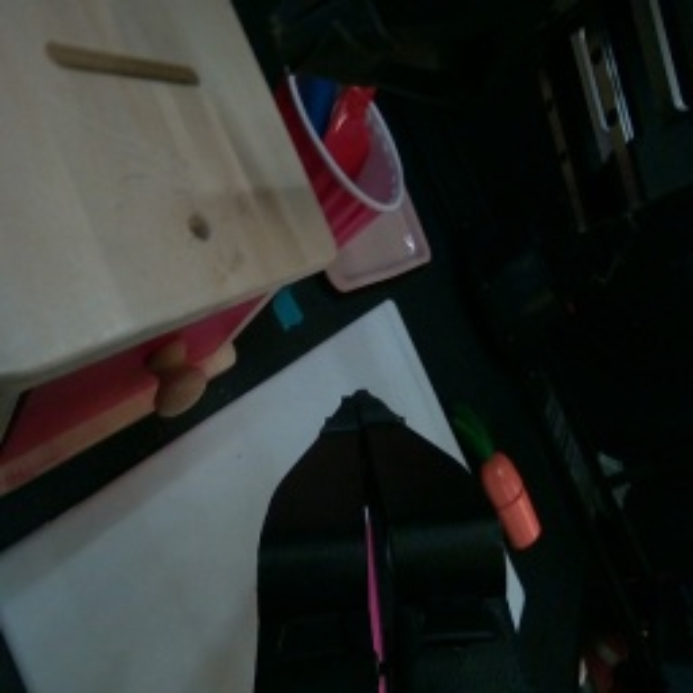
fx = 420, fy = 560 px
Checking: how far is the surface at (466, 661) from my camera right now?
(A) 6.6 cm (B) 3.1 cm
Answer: A
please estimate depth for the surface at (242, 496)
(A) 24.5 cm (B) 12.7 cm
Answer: A
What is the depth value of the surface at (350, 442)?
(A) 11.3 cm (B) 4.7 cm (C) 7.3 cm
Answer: A
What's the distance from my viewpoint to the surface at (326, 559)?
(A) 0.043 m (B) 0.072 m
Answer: B
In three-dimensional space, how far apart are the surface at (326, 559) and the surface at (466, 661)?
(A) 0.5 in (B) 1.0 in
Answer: B
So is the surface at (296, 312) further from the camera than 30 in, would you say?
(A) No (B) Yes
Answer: A
